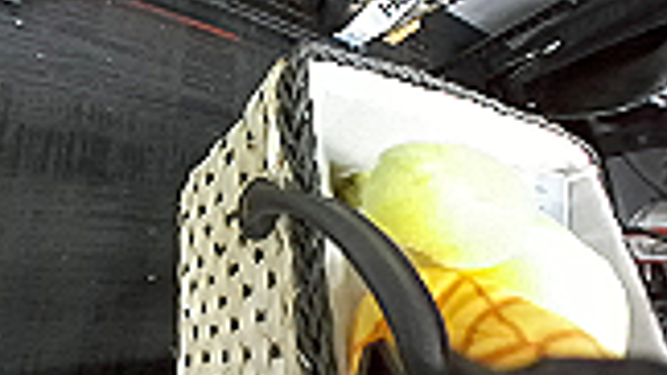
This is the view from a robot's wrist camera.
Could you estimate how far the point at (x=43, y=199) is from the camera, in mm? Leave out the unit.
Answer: 646
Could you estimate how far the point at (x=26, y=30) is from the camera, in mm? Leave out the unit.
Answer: 680
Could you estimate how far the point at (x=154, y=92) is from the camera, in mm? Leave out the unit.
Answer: 795
